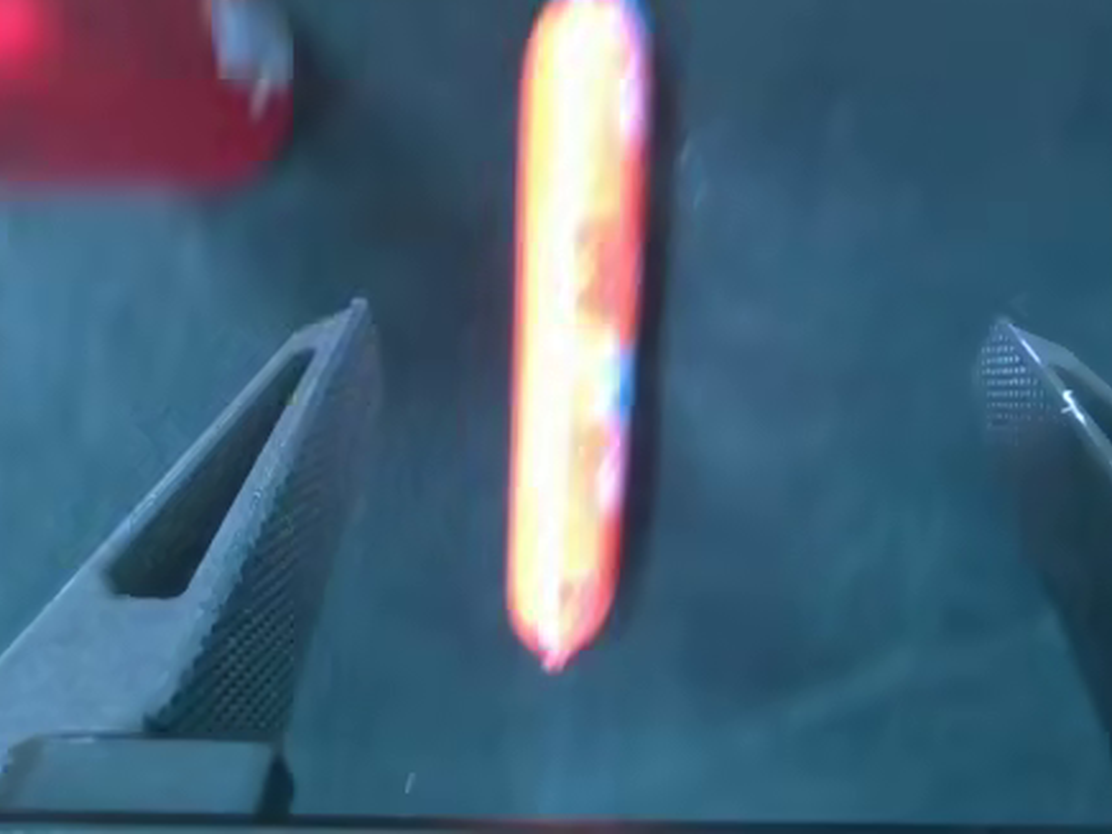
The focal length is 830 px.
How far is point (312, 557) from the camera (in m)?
0.103
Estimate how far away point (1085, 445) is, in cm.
9.9
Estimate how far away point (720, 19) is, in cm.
20.0
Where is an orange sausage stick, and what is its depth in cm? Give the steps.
Location: (582, 146)
Edge pixels: (518, 301), (636, 305)
Size in the image = √((636 - 518)² + (305 - 301)²) = 118 px
Physical size ≈ 2.8 cm
Depth = focal length · physical size / size in the image = 830 · 2.8 / 118 = 19.7 cm
